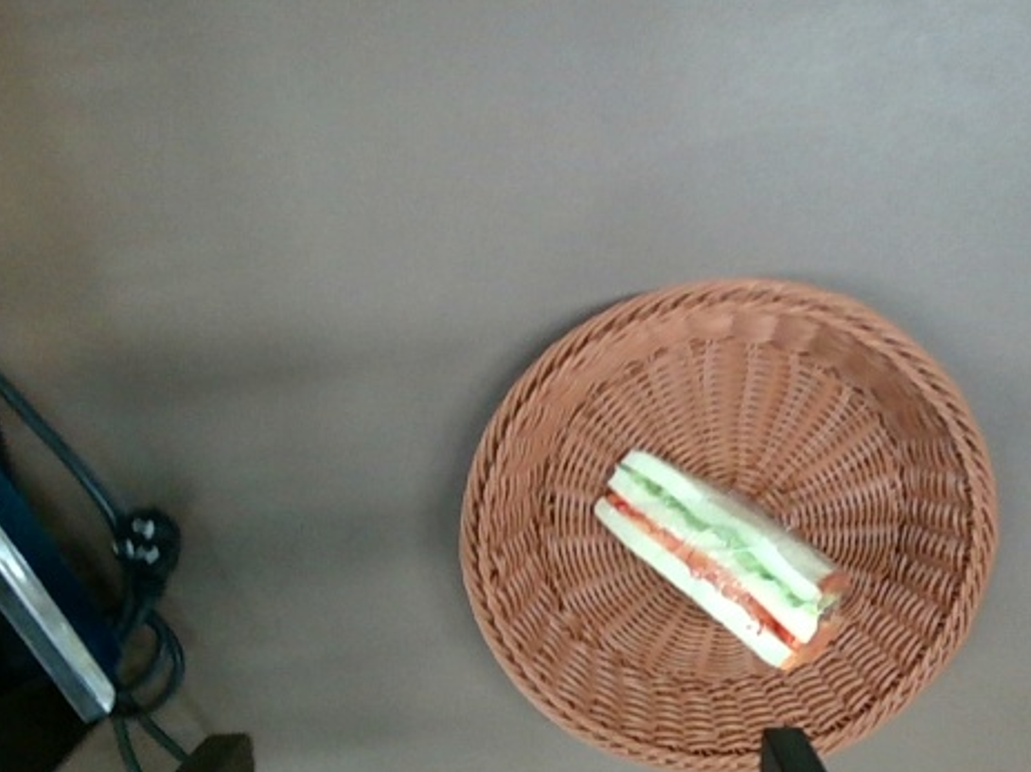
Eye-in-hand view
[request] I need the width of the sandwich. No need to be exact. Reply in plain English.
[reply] Just about 2 inches.
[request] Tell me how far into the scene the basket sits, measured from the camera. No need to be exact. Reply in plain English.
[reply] Maybe 21 inches.
